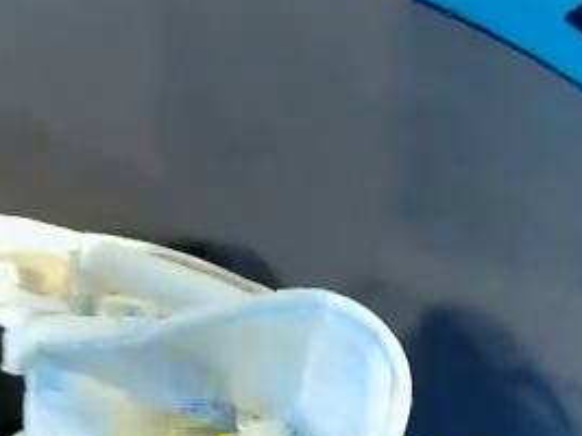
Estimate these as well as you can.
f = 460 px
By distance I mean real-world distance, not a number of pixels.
What's the spatial distance between pixel (53, 182) and pixel (166, 341)? Tell me briefly.

roughly 0.091 m

What's the spatial distance between pixel (9, 273) and pixel (532, 18)? Tell me briefly.

roughly 0.283 m

What's the spatial distance between pixel (234, 343) and pixel (212, 105)? Tell me briefly.

roughly 0.111 m

What's the camera's distance to pixel (532, 18)? Answer in a sentence.

That's 0.223 m.

